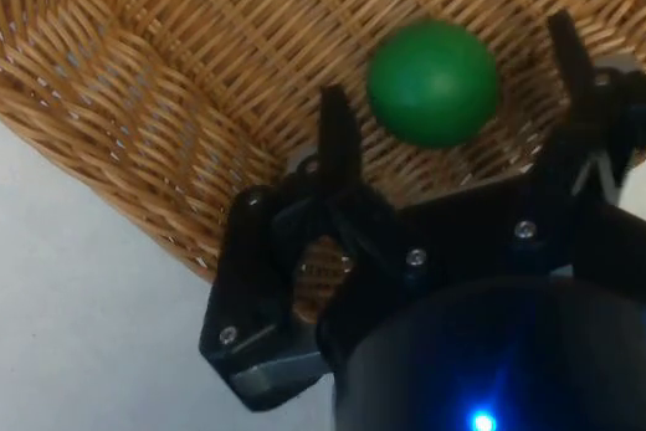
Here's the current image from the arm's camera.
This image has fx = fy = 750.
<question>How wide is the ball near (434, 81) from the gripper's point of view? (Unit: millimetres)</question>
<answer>42 millimetres</answer>
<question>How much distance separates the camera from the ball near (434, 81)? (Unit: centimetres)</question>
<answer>23.3 centimetres</answer>
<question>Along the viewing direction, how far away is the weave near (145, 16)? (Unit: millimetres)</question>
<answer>265 millimetres</answer>
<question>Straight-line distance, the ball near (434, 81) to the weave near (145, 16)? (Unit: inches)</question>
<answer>4.2 inches</answer>
